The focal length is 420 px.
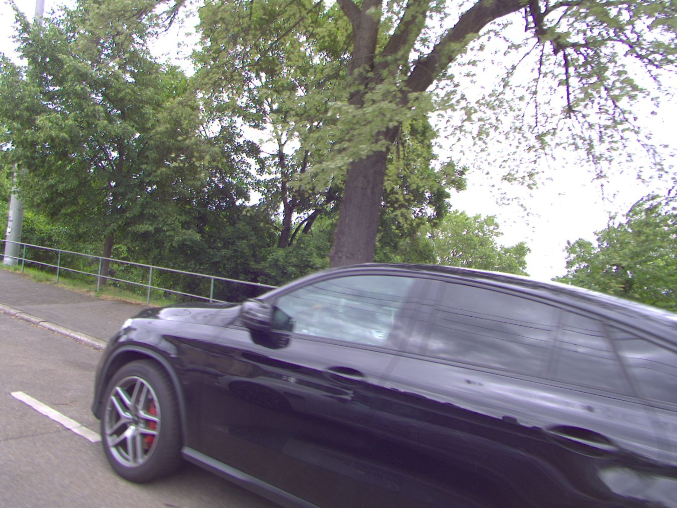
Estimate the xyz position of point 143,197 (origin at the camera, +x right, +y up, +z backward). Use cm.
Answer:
(-516, 144, -1097)

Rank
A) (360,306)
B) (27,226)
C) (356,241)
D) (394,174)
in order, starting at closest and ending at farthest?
(360,306) < (356,241) < (394,174) < (27,226)

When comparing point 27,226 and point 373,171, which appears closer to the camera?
point 373,171

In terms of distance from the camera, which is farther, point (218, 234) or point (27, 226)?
point (27, 226)

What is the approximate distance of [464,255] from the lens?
44642mm

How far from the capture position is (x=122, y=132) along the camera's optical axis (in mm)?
10416

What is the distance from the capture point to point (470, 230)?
43.9 m

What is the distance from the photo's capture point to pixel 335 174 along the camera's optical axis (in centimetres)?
642

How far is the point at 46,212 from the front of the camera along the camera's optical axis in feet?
35.5

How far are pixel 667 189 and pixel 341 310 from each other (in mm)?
8215

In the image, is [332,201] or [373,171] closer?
[373,171]

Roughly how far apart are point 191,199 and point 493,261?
35.3m

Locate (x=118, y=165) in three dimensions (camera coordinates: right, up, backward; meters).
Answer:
(-6.35, 2.47, -11.99)

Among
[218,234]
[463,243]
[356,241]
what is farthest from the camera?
[463,243]

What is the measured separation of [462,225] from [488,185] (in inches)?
1409

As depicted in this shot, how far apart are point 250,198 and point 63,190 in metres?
10.4

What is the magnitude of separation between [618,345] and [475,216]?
162ft

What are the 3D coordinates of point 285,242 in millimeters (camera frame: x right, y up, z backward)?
(-2297, 479, -18109)

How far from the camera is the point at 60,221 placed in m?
11.4

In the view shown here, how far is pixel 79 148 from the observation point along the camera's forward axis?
384 inches

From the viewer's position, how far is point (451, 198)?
18925mm

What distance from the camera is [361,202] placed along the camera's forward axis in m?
7.53

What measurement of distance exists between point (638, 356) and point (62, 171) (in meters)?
13.8
